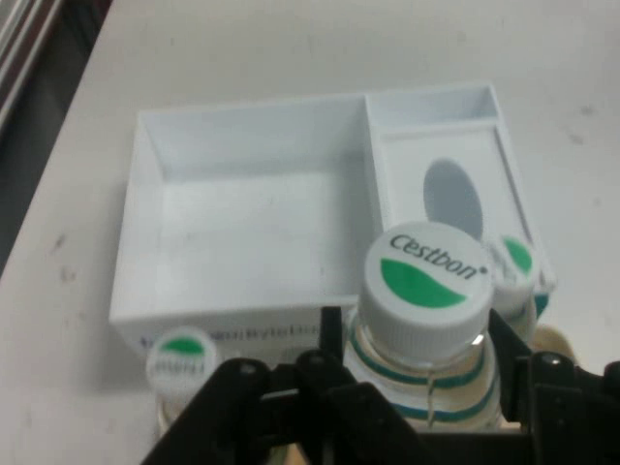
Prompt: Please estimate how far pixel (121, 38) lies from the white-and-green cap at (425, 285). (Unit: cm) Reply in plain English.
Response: I get 62.5 cm.

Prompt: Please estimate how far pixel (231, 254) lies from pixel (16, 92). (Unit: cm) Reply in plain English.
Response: I get 44.8 cm.

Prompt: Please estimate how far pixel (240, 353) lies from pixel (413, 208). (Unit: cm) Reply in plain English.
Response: I get 17.1 cm.

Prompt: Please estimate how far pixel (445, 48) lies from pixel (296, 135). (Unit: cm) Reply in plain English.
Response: I get 21.7 cm.

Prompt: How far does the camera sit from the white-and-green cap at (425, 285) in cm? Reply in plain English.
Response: Maybe 15.0 cm.

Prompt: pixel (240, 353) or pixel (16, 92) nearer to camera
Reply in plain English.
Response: It looks like pixel (240, 353) is nearer.

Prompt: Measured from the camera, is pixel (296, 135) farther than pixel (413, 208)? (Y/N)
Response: Y

